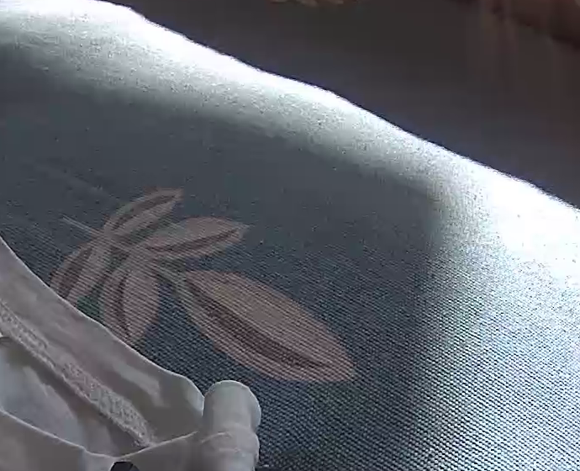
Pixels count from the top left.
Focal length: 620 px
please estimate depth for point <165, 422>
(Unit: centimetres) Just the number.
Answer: 15.5
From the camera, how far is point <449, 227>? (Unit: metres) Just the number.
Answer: 0.260
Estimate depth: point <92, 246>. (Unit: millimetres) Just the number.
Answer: 227
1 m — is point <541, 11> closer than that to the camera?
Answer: yep
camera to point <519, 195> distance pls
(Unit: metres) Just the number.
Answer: 0.290
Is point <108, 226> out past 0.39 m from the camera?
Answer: nope
